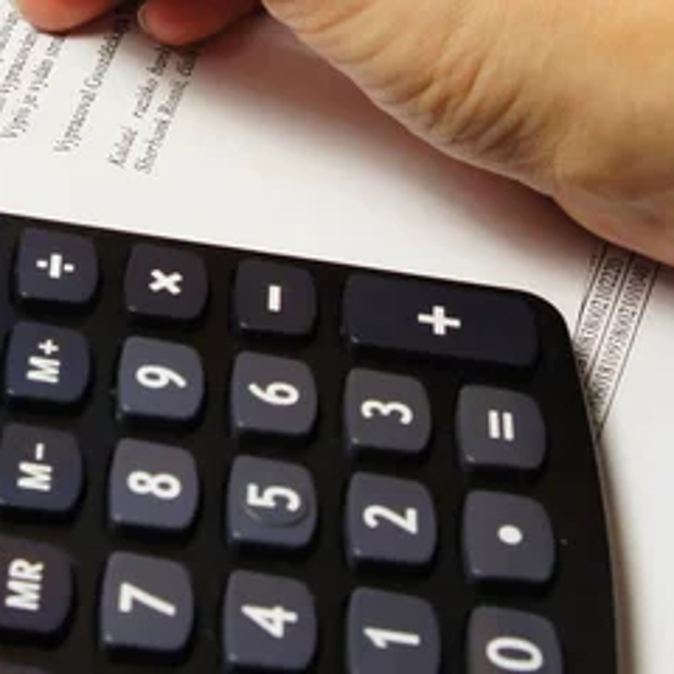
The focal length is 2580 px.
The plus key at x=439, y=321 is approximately 1.1 cm in width.
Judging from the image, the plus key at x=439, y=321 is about 3.1 cm long.
